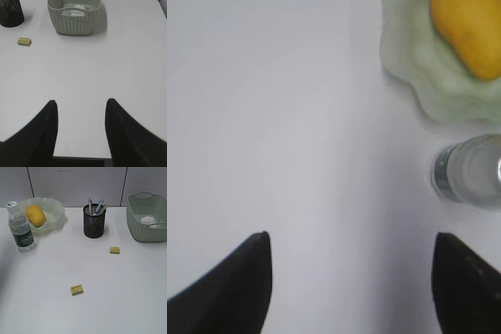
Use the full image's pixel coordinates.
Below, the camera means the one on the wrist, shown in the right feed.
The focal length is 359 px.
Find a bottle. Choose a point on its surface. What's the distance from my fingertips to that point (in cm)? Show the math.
Where the fingertips would meet: pixel (350, 258), depth ≈ 12.0 cm
Bottle: pixel (490, 171), depth ≈ 22.3 cm
Ahead = object depth - fingertip depth = 22.3 - 12.0 = 10.3 cm
Right of the fingertips ≈ 8.8 cm
Down from the fingertips ≈ -2.7 cm
Total distance = sqrt(ahead^2 + right^2 + down^2) = sqrt(10.3^2 + 8.8^2 + (-2.7)^2) = 13.8 cm
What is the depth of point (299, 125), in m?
0.38
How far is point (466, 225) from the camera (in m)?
0.36
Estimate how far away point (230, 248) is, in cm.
37.2
